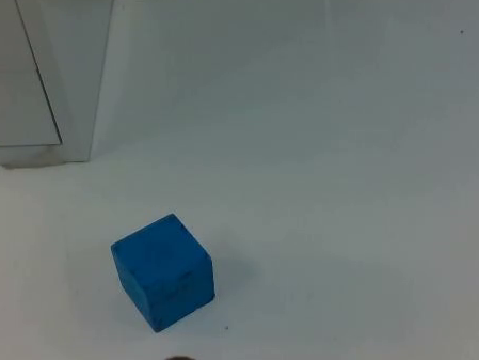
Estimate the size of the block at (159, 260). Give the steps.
Physical size: about 6.7 cm
Endpoints: (140, 228), (190, 312)
Size in pixels = sqrt((190 - 140)^2 + (312 - 228)^2) = 98 px
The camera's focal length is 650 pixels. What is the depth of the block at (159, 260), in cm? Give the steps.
Depth = focal length * physical size / size in pixels = 650 * 6.7 / 98 = 44.4 cm
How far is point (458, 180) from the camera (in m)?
0.522
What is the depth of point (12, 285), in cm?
47.4
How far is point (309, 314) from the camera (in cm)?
44.8
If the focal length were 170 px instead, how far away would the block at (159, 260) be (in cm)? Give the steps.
Depth = focal length * physical size / size in pixels = 170 * 6.7 / 98 = 11.6 cm
